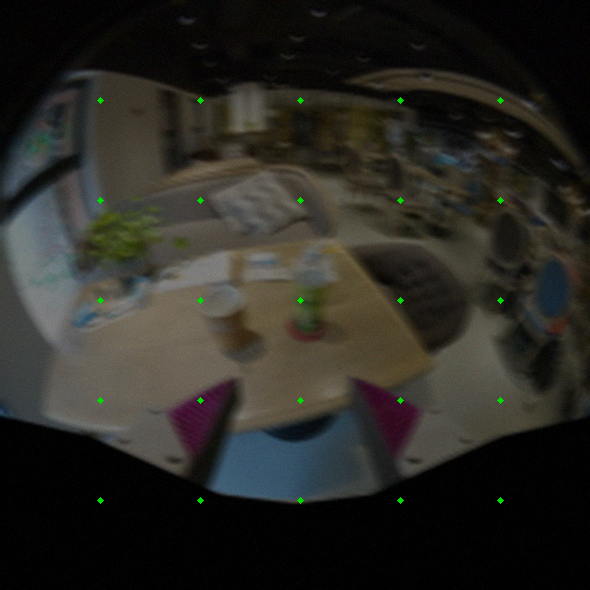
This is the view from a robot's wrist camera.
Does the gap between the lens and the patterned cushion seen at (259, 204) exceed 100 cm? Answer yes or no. yes
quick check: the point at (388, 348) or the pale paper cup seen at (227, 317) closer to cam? the pale paper cup seen at (227, 317)
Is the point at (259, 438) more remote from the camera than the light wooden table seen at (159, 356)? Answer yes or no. yes
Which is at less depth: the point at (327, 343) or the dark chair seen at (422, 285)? the point at (327, 343)
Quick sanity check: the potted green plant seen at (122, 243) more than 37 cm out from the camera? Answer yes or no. yes
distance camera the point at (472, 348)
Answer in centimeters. around 130.4 cm
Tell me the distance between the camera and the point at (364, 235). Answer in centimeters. around 254.2 cm
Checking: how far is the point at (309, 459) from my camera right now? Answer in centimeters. around 87.0 cm
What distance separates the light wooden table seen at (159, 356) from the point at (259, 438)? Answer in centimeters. around 74.3 cm
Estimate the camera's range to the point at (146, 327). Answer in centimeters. around 53.6 cm
